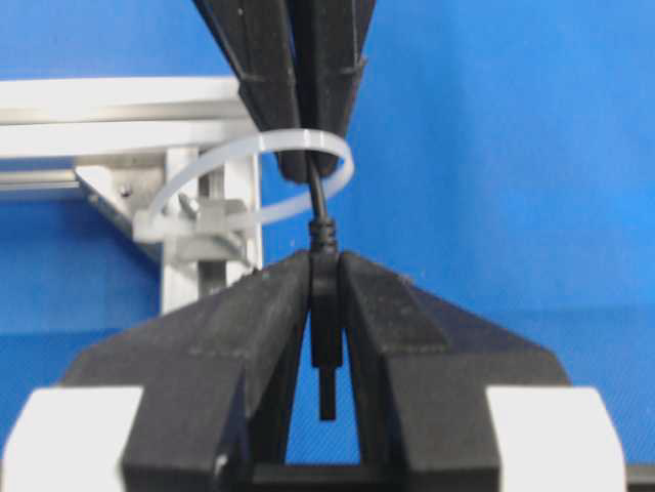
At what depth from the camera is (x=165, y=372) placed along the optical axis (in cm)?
7.2

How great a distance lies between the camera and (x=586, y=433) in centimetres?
6.3

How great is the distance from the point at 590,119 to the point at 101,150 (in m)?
0.184

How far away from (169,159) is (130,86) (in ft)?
0.097

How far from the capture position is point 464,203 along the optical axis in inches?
9.20

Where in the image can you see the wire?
(320,209)

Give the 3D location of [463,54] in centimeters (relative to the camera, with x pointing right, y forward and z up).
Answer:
(6.0, 26.6, 7.6)

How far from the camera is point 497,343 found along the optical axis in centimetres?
7.8

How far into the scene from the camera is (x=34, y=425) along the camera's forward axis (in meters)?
0.065

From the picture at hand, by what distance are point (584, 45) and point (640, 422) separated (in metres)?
0.157

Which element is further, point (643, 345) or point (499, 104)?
point (499, 104)

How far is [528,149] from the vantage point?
0.247 meters

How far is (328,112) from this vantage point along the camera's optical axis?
0.147 metres

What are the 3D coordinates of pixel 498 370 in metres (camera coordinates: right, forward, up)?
(0.020, 0.072, -0.014)

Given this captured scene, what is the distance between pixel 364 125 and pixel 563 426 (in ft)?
0.631

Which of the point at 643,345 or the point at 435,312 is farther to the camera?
the point at 643,345

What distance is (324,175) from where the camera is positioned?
15.9 cm
